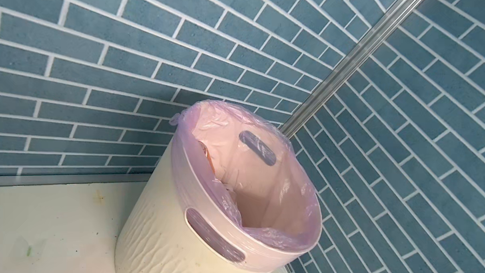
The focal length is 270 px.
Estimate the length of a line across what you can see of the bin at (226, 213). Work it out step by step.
Real span ~ 36.3 cm
Edge pixels: (115, 255), (293, 153)
Span in pixels = sqrt((293 - 115)**2 + (255 - 153)**2) = 205 px
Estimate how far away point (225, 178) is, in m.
0.550
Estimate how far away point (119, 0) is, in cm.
36.3
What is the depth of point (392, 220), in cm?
62.5
